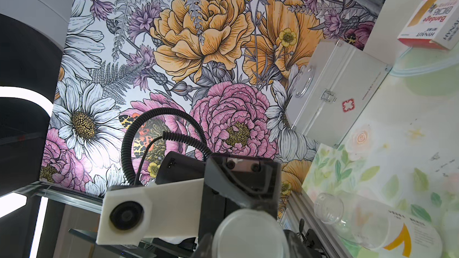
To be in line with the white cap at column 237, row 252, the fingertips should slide 6 millimetres left.
